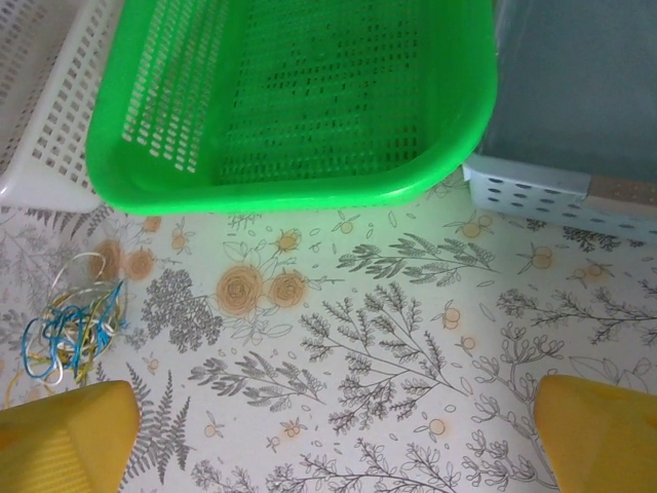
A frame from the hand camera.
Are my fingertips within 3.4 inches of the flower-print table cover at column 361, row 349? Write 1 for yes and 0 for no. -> 0
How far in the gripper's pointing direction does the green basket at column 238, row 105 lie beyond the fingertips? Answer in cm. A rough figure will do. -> 32
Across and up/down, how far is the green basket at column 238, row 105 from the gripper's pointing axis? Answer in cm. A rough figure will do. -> left by 8, up by 3
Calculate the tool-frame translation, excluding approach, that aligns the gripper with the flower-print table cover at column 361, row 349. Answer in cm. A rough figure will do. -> right by 2, down by 11
